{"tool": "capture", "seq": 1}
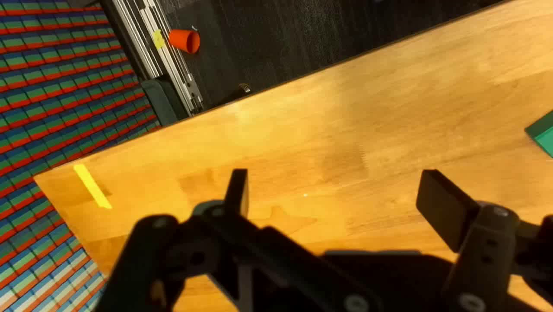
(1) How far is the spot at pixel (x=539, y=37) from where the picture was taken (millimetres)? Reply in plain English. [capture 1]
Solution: 292 mm or so.
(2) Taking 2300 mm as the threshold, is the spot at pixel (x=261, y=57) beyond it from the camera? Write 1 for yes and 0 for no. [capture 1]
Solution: 0
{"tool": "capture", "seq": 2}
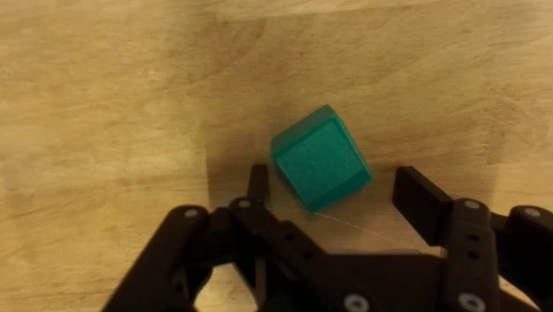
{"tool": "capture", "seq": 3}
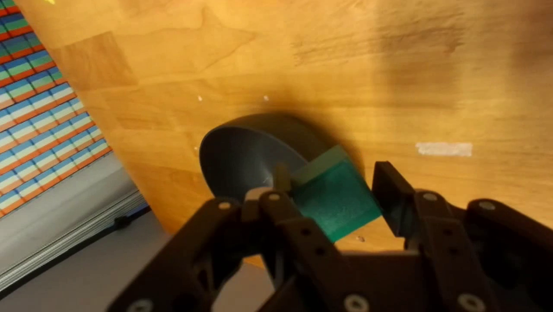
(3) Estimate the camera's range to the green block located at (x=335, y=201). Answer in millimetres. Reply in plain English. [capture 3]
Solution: That's 144 mm.
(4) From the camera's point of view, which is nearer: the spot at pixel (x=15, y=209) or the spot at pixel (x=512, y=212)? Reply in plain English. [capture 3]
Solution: The nearer one is the spot at pixel (x=512, y=212).
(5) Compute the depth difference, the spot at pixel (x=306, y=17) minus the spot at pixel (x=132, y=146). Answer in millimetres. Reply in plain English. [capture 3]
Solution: That's about -321 mm.
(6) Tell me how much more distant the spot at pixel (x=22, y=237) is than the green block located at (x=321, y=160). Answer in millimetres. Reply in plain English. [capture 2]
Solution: About 33 mm further away.
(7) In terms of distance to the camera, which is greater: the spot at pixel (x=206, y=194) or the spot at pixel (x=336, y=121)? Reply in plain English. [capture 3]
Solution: The spot at pixel (x=206, y=194) is further away.
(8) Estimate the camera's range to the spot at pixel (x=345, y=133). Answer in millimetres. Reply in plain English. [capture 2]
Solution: 137 mm.
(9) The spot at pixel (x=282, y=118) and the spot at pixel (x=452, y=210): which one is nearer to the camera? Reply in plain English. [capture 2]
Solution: Should be the spot at pixel (x=452, y=210).
